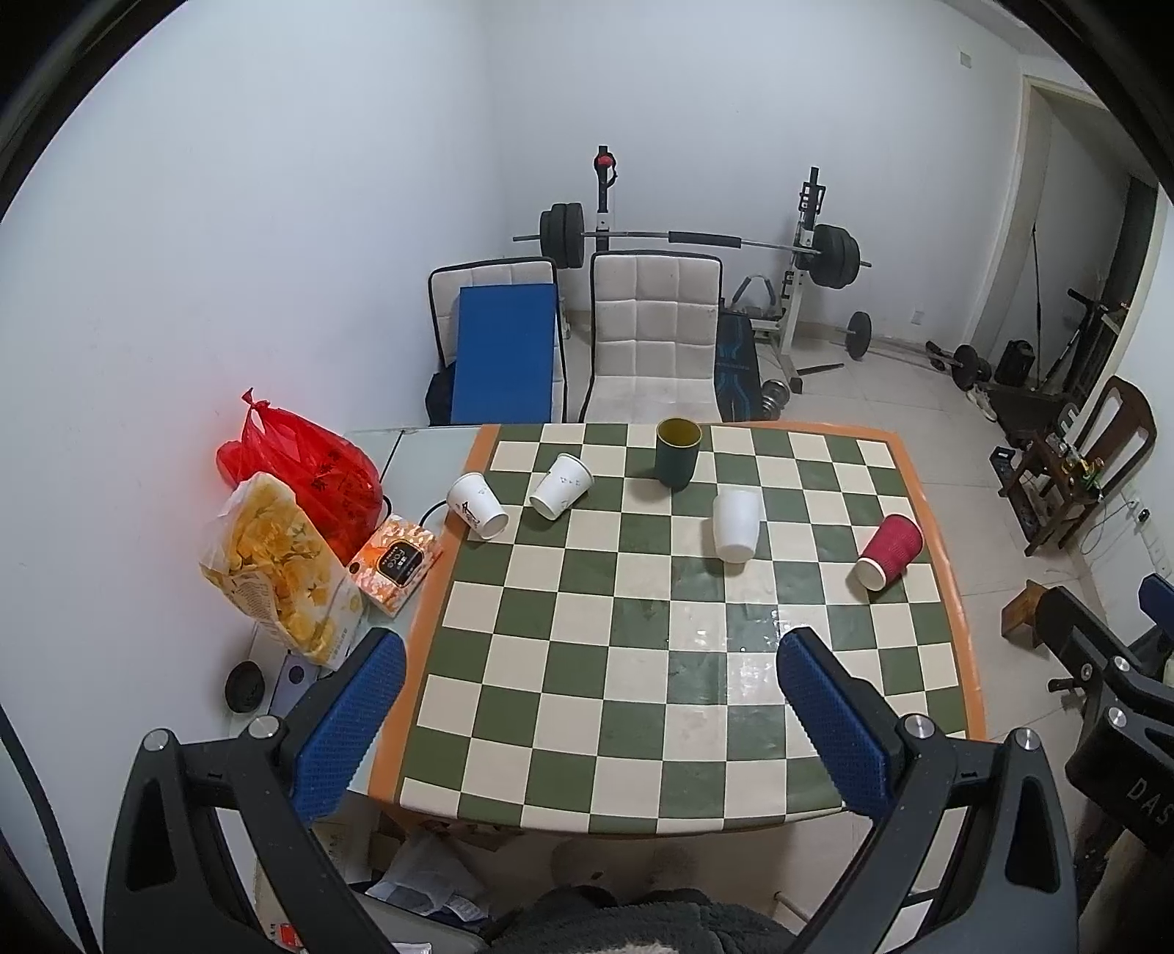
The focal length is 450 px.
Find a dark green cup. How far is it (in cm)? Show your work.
Location: (678, 453)
Edge pixels: (669, 488), (681, 417)
Size in the image = sqrt((681 - 669)^2 + (488 - 417)^2) = 72 px
Actual size: about 11.8 cm
Depth = focal length * actual size / size in the image = 450 * 11.8 / 72 = 73.8 cm
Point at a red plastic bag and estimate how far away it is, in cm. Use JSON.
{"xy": [305, 463], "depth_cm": 59.7}
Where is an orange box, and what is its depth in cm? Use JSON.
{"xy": [393, 563], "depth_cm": 60.8}
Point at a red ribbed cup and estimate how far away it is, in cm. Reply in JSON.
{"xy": [889, 551], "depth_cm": 56.5}
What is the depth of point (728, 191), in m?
1.796
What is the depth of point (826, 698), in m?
0.084
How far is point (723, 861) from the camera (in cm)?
83.6
